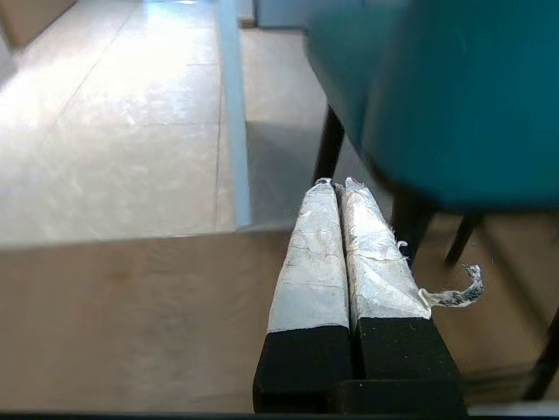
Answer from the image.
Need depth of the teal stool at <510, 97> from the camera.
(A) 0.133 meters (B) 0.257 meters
B
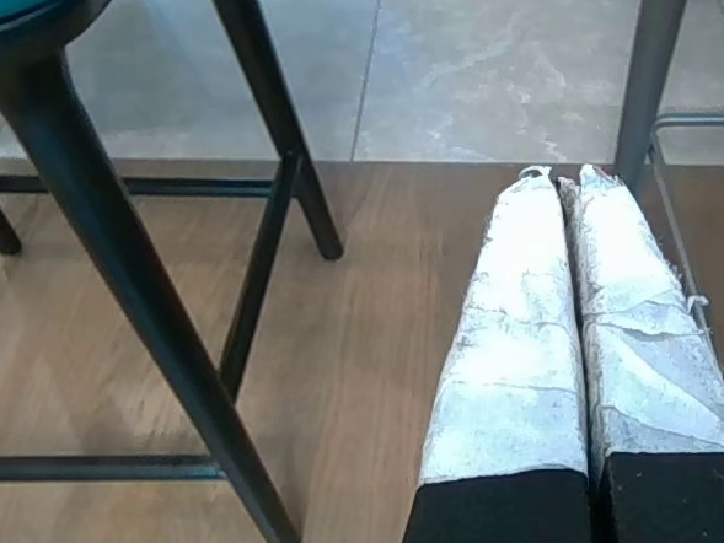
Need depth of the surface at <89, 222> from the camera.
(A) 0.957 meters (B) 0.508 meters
B
